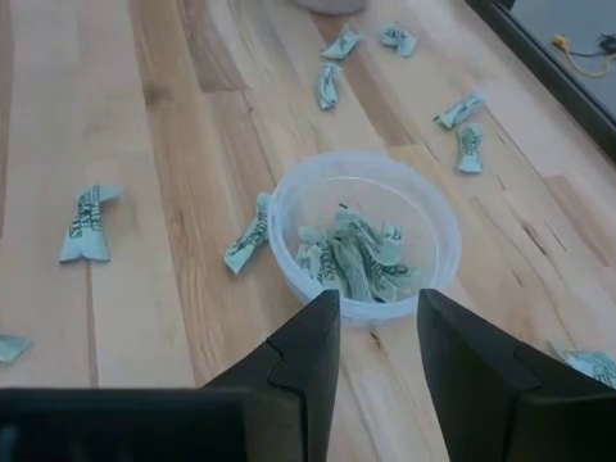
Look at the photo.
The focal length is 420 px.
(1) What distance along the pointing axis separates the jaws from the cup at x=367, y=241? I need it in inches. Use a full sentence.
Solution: Measured along the approach axis, the fingertips are short of the cup at x=367, y=241 by 5.6 inches.
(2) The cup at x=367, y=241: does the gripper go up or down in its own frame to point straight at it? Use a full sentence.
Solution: To aim directly at the cup at x=367, y=241, the end effector must shift, in its own frame, down.
